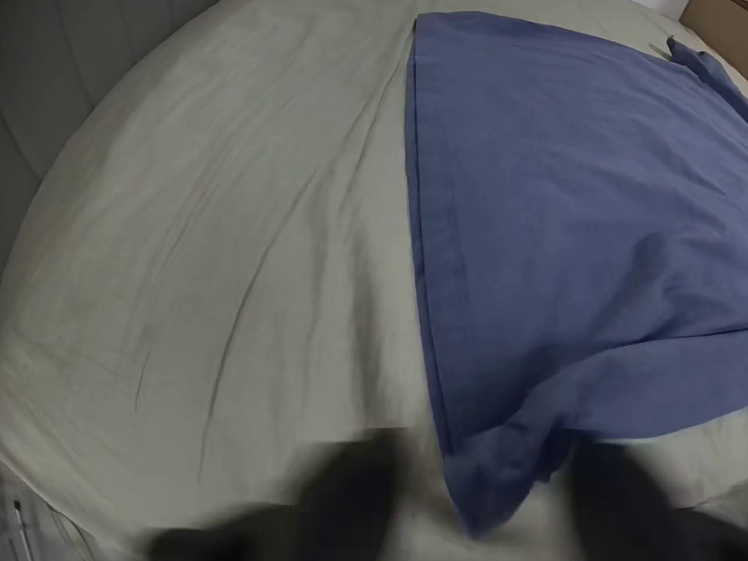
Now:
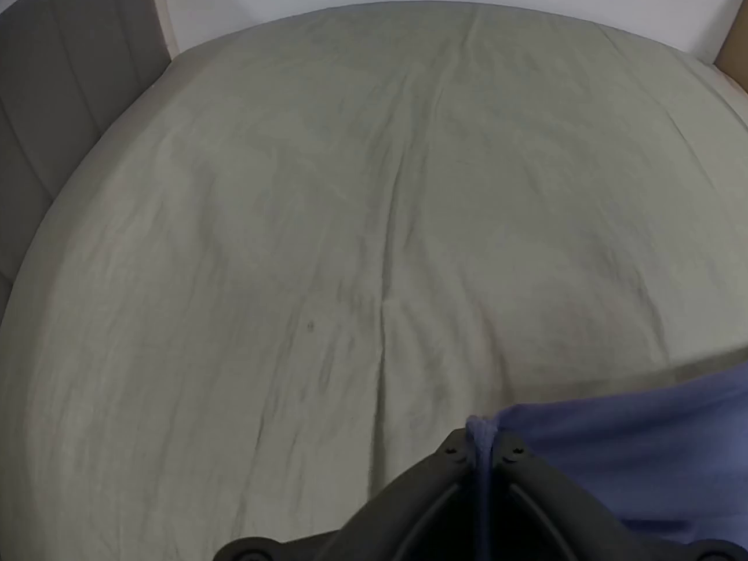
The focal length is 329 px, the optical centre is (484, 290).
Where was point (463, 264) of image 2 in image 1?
[451, 33]
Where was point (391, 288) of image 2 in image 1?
[417, 36]
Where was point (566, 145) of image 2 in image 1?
[515, 15]
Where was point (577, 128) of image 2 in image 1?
[525, 12]
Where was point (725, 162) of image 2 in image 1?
[635, 42]
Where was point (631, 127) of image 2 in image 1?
[563, 17]
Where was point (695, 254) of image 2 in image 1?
[586, 53]
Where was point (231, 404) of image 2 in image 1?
[330, 59]
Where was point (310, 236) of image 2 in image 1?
[376, 26]
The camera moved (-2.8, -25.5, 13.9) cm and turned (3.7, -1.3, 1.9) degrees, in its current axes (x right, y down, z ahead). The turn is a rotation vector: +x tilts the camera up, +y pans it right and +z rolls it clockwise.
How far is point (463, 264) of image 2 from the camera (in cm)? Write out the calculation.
Same point in image 1: (451, 33)
Lens distortion: too large to triangulate
Depth ≈ 17.7 cm
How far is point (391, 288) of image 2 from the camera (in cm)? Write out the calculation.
Same point in image 1: (417, 36)
Lens distortion: too large to triangulate
Depth ≈ 16.4 cm
